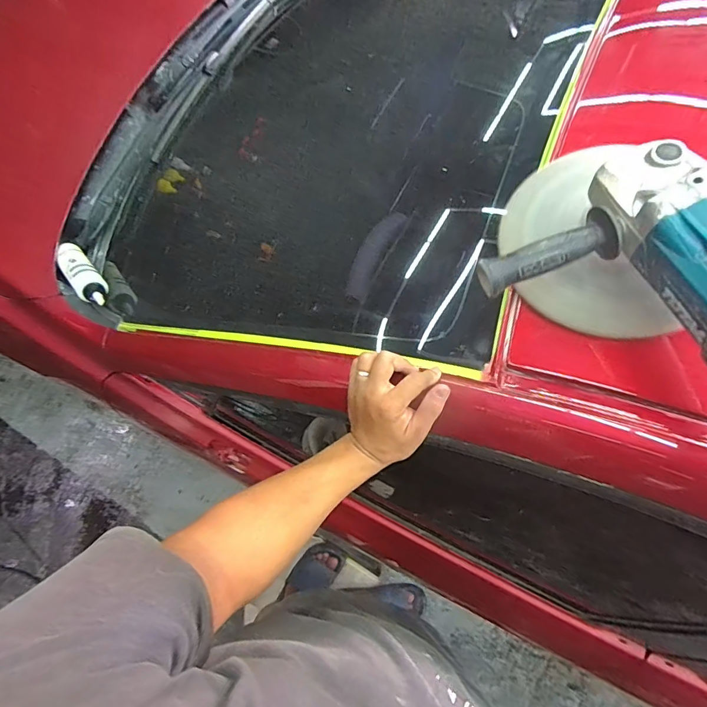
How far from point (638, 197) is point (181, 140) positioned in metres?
0.982

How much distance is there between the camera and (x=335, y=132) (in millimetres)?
742

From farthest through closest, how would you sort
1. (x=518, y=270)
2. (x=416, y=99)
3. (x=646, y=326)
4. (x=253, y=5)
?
(x=253, y=5) → (x=416, y=99) → (x=646, y=326) → (x=518, y=270)

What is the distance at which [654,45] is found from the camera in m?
1.282

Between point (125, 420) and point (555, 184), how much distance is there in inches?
80.92

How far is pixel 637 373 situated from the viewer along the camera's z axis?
1.720 feet

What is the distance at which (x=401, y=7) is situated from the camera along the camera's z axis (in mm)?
851

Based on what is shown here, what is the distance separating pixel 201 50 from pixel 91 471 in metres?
1.792

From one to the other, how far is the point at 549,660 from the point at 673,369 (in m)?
1.746

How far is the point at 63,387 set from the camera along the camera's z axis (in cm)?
201.2

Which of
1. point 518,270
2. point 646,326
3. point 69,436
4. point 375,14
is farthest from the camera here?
point 69,436

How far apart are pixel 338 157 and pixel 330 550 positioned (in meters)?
1.106

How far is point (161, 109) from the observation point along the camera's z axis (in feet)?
3.480

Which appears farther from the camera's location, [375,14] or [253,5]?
[253,5]

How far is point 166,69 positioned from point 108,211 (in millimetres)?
425

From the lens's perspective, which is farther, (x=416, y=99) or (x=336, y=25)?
(x=336, y=25)

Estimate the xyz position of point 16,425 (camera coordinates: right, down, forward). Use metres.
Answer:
(-1.681, 0.360, 2.124)

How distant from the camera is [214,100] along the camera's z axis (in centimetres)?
106.0

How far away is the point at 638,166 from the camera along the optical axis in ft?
1.292

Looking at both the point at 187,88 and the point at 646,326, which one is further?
the point at 187,88

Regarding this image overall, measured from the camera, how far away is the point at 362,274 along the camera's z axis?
85.1cm

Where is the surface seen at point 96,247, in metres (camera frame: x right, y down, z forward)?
(-0.570, -0.236, 0.944)

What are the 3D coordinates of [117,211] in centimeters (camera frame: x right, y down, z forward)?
(-53.8, -32.4, 97.1)
